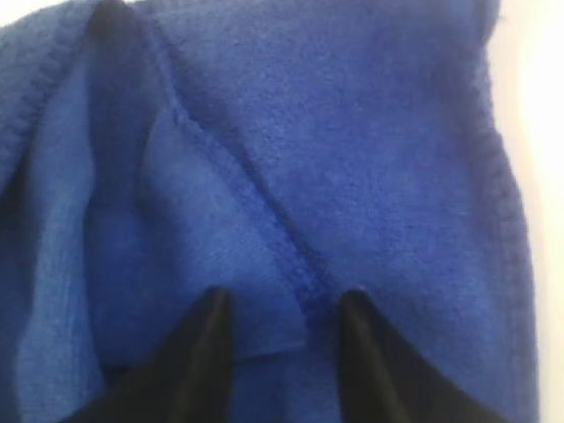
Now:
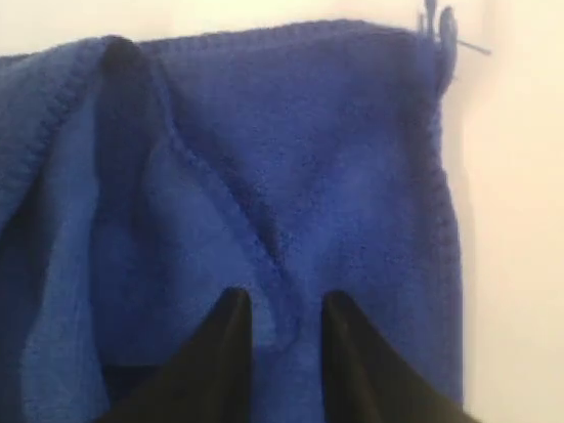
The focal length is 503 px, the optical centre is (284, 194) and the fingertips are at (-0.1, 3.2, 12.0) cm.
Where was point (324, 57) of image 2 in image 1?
[342, 4]
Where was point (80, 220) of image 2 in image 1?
[71, 207]
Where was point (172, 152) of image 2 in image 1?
[176, 125]
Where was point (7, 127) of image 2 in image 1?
out of view
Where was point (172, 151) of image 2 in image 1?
[176, 124]
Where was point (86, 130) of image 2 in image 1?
[77, 105]
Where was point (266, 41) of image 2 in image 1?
out of view
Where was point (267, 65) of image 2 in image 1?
[275, 15]
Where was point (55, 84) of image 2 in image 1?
[37, 54]
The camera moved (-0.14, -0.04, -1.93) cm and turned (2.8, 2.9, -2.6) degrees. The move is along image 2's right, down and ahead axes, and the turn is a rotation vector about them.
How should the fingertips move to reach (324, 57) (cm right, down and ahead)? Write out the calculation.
In image 1: (342, 4)
Lens distortion: small
Without the rotation = (342, 4) rotated by (-2.8, -2.9, 2.6) degrees = (323, 35)
Parallax in y = 35 - 57 = -22 px
Pixels from centre = 35 - 194 = -159 px
Depth = (focal length * move down - pixels from centre * move ahead) / parallax = (503 * (-0.04) - (-159) * (-1.93)) / (-22) = (-20.12 - 306.87) / (-22) = -326.99 / (-22) = 14.9 cm
Right of the camera = (x - centre x) * depth / focal length = (324 - 284) * 14.9 / 503 = 1.2 cm
Down from the camera = (y - centre y) * depth / focal length = (57 - 194) * 14.9 / 503 = -4.1 cm
Offset = (right, down, depth) - fingertips = (1.2, -4.1, 14.9) - (-0.1, 3.2, 12.0) = (1.3, -7.3, 2.9) cm
Is that point where the fingertips would close? no
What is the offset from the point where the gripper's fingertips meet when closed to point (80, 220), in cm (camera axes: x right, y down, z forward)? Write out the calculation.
In image 1: (71, 207)
Lens distortion: small
Without the rotation = (71, 207) rotated by (-2.8, -2.9, 2.6) degrees = (39, 222)
Parallax in x = 39 - 80 = -41 px
Pixels from centre = 39 - 284 = -245 px
Depth = (focal length * move right - pixels from centre * move ahead) / parallax = (503 * (-0.14) - (-245) * (-1.93)) / (-41) = (-70.42 - 472.85) / (-41) = -543.27 / (-41) = 13.3 cm
Right of the camera = (x - centre x) * depth / focal length = (80 - 284) * 13.3 / 503 = -5.4 cm
Down from the camera = (y - centre y) * depth / focal length = (220 - 194) * 13.3 / 503 = 0.7 cm
Offset = (right, down, depth) - fingertips = (-5.4, 0.7, 13.3) - (-0.1, 3.2, 12.0) = (-5.3, -2.5, 1.3) cm
Is that point where the fingertips would close? no
